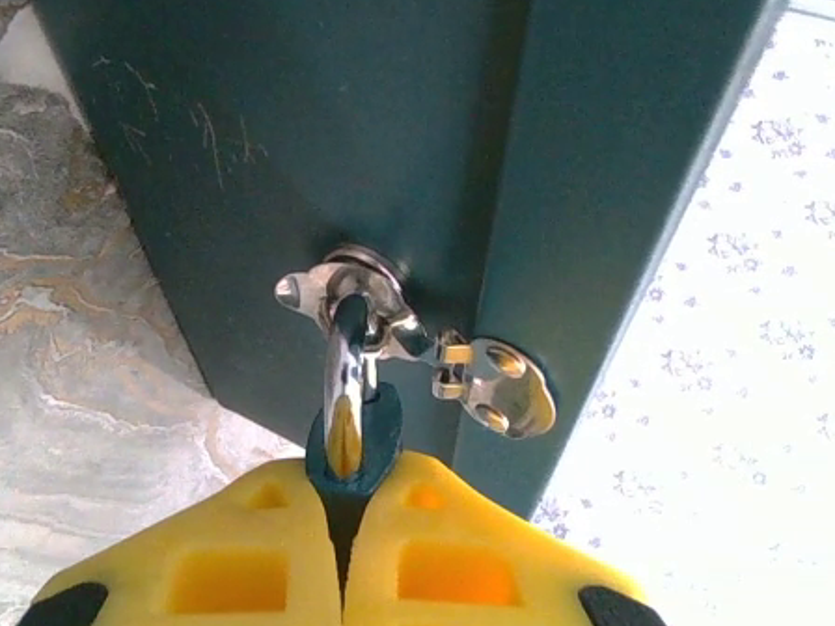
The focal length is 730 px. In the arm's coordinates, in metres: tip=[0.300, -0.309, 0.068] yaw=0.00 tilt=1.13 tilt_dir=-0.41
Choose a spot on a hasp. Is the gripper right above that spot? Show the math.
Hasp: at (478, 367)
Spot straight below the gripper: (30, 350)
Gap right in the picture ~ 0.020 m
Gap up in the picture ~ 0.012 m, ignoring height (the point only appears below the landing spot because of the viewpoint)
Picture right, in the arm's axes = (cos(yaw), sin(yaw)) = (cos(0.00), sin(0.00)) = (1.000, 0.000)
Picture up, in the arm's axes = (-sin(yaw), cos(yaw)) = (0.000, 1.000)
Move = gap right * picture right + gap up * picture up = 0.020 * (1.000, 0.000) + 0.012 * (0.000, 1.000) = (0.020, 0.012) m
Goal = tip + move = (0.300, -0.309) + (0.020, 0.012) = (0.320, -0.297) m
Distance to move = sqrt(0.020**2 + 0.012**2) = 0.023 m
Lined up (within 0.02 m)? 0.023 >= 0.02, so no
